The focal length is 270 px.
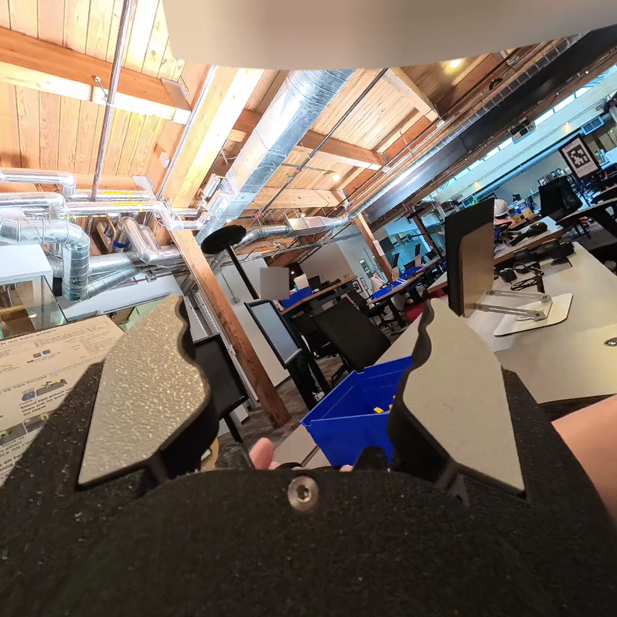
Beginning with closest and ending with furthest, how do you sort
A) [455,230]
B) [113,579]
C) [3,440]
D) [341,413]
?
[113,579]
[3,440]
[341,413]
[455,230]

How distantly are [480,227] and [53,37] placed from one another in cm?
290.6

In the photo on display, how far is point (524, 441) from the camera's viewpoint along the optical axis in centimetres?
6.4

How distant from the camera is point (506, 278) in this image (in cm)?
128.0

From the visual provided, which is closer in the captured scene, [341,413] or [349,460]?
[349,460]

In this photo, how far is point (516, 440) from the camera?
64 millimetres

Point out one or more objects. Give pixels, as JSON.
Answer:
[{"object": "blue bin", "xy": [353, 412]}]

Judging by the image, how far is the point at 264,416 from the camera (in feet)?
13.318

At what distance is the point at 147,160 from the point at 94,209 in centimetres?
97.6

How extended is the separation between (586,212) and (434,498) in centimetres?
200.8

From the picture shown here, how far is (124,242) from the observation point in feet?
11.151

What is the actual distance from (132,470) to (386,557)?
0.169ft

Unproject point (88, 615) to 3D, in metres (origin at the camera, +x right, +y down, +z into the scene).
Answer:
(-0.030, 0.042, 0.037)

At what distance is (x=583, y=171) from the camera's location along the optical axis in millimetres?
2023

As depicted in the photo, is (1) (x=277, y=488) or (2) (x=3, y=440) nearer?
(1) (x=277, y=488)

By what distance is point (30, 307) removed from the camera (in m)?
2.888

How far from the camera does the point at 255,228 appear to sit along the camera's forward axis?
4.605 meters

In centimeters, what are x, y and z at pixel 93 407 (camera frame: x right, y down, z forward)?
(-5.5, 2.5, 6.8)
